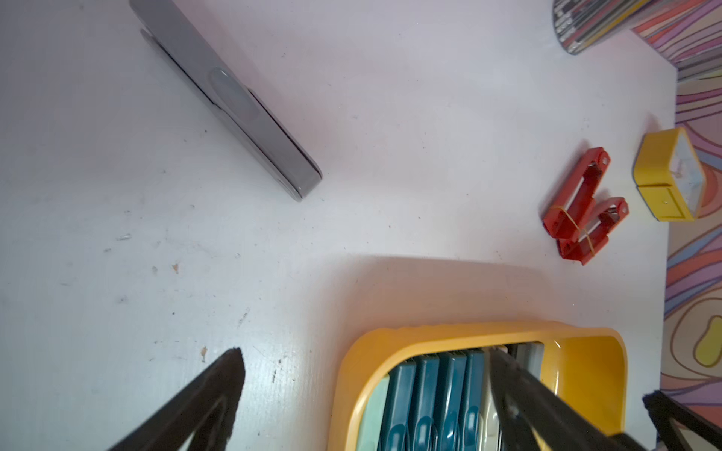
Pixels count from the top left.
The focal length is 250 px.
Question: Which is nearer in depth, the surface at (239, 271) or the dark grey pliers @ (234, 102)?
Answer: The dark grey pliers @ (234, 102).

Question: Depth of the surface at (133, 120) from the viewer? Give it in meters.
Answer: 0.167 meters.

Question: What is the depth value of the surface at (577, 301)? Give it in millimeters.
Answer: 373 millimeters.

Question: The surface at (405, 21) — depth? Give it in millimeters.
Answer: 248 millimeters.

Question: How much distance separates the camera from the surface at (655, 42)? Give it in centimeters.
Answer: 46.7 centimeters.

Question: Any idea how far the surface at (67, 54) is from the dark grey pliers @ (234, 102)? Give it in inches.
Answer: 4.0 inches.

